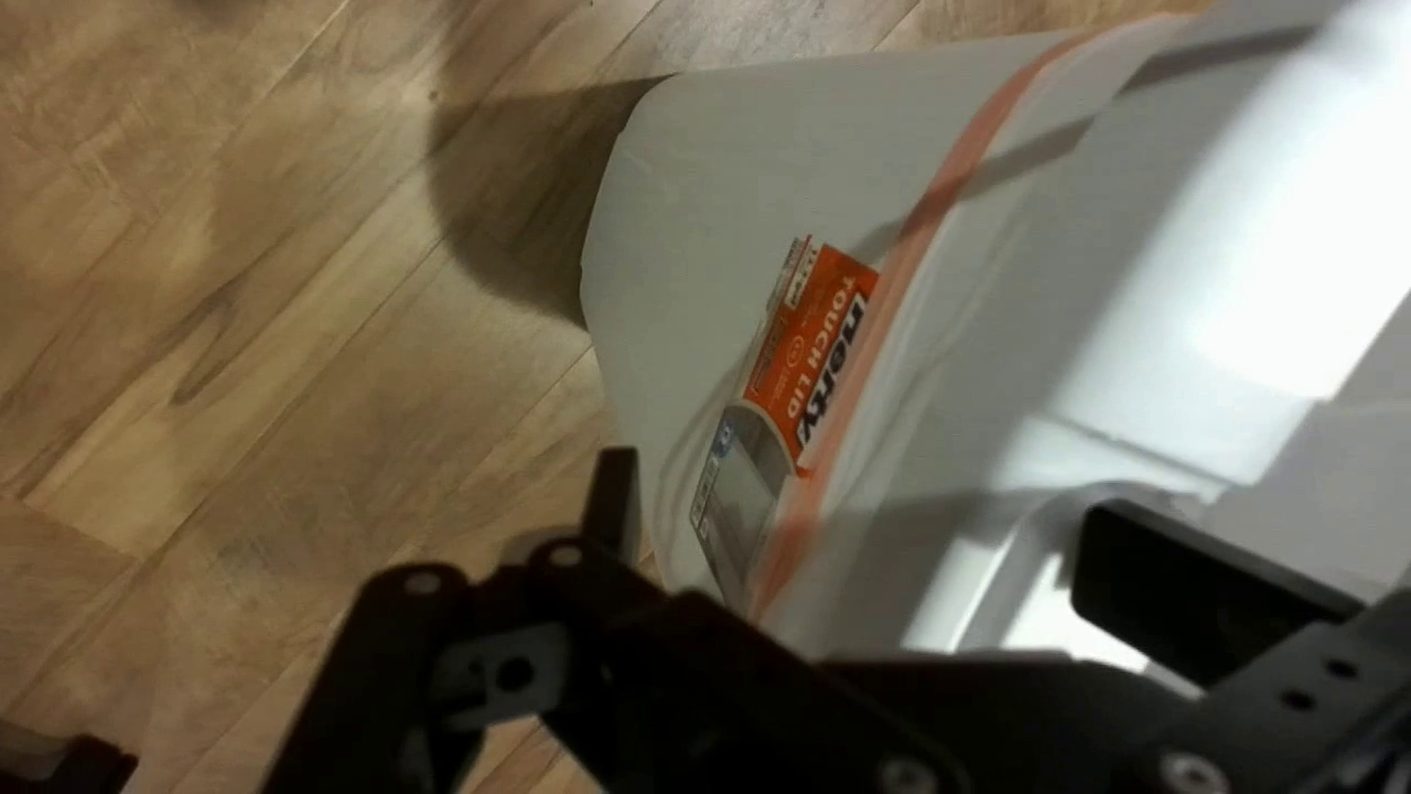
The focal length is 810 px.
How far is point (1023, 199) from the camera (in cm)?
17.3
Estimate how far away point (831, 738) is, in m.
0.07
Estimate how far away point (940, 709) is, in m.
0.09
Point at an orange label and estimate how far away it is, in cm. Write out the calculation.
Pixel: (830, 282)
Edges: (775, 425), (840, 251)
Apparent size = √((840 − 775)² + (425 − 251)²) = 186 px
True size ≈ 5.6 cm
Depth = focal length × true size / apparent size = 810 × 5.6 / 186 = 24.4 cm
